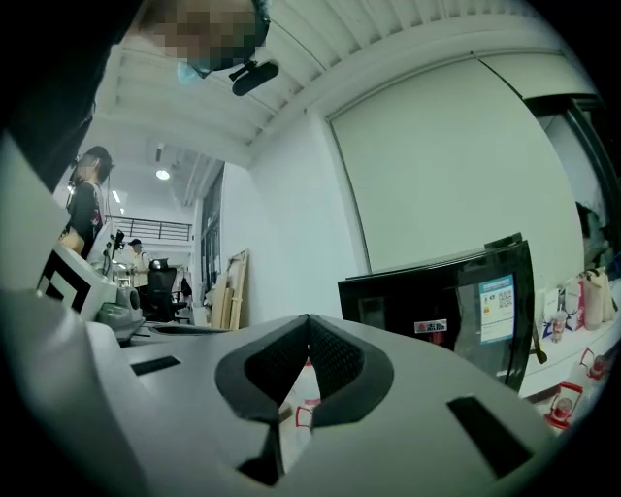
Operator: Answer this for the image: point [425, 241] closer to the camera than point [230, 190]?
(1) No
(2) Yes
Robot: 2
Operator: the depth at point [324, 310]?
(1) 1.8 feet
(2) 5.9 feet
(3) 3.2 feet
Robot: 3
Operator: Ranking point [265, 222] and point [183, 195] by distance from the camera, which comes out farther?
(1) point [183, 195]
(2) point [265, 222]
Robot: 1
Operator: How far does the camera sit from point [275, 126]?
(1) 4.6 feet
(2) 8.6 feet
(3) 2.5 feet
(4) 1.3 feet
Robot: 1
Operator: Where along the depth axis is point [207, 131], counting from the camera?
(1) 2.5 feet
(2) 7.1 feet
(3) 4.2 feet
(4) 12.1 feet
Robot: 3
Operator: Estimate the distance that separates point [265, 222] and point [230, 190].
(1) 4.5 feet
(2) 8.9 feet
(3) 2.3 feet
(4) 1.2 feet
Robot: 1
